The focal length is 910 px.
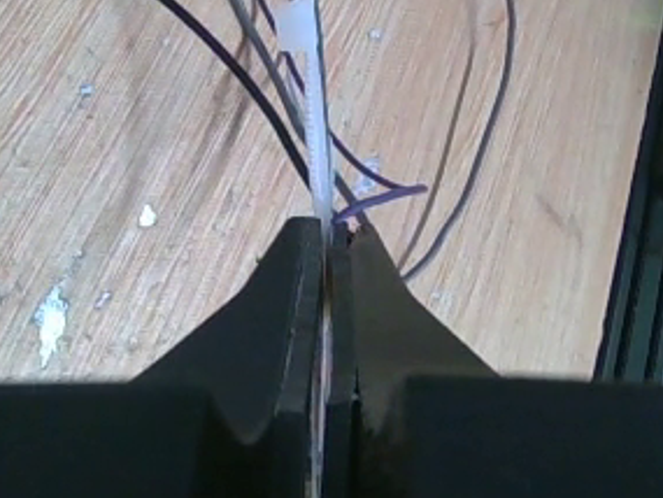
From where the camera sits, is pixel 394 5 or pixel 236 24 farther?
pixel 394 5

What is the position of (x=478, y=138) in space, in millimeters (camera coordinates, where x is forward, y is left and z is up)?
(336, -54, 41)

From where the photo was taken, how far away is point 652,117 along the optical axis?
0.45m

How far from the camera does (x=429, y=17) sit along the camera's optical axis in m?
0.31

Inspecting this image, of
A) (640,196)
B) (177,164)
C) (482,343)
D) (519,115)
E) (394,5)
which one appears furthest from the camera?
(640,196)

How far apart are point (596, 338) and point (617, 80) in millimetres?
122

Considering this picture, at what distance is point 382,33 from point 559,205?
0.13 m

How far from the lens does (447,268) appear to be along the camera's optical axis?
0.32m

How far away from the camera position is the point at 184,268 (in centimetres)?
23.5

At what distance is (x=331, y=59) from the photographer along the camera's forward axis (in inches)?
10.86

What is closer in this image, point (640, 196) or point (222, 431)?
point (222, 431)

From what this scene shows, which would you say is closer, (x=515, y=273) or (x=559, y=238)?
(x=515, y=273)

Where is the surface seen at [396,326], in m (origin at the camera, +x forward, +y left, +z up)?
(0.098, -0.007, -0.008)

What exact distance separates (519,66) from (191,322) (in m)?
0.19

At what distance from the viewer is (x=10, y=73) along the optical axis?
0.20 m

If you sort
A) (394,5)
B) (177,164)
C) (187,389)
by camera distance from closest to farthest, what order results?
(187,389)
(177,164)
(394,5)

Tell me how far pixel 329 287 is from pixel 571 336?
290mm

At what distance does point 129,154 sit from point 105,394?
0.635 ft

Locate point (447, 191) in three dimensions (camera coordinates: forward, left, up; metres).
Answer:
(0.321, -0.041, 0.020)

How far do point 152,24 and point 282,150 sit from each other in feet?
0.18

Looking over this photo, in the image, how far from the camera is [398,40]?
30.1 centimetres

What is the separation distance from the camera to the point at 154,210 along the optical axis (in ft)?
0.75

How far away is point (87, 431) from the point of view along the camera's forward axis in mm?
34
